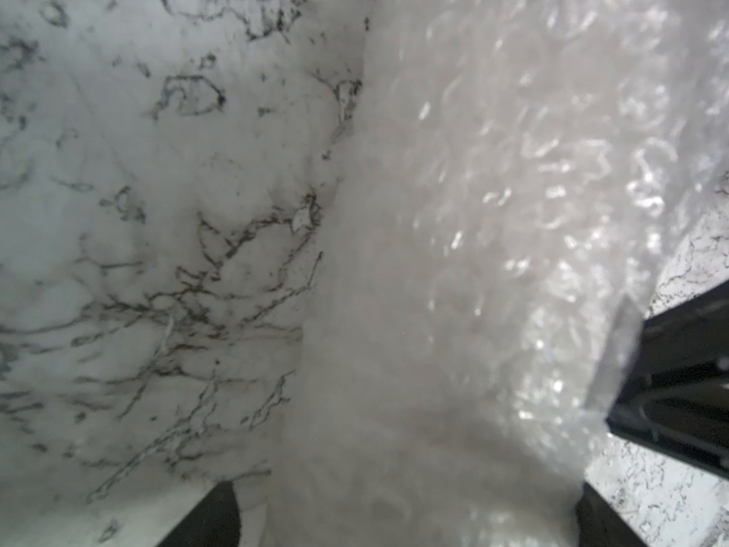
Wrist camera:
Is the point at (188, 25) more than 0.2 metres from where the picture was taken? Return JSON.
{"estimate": false}

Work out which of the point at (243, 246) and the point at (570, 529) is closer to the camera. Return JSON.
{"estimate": "point at (570, 529)"}

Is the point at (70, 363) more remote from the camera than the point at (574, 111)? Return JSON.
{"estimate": true}

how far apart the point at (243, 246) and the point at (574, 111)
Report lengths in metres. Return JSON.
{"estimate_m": 0.078}

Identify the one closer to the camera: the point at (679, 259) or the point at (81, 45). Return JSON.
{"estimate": "point at (81, 45)"}

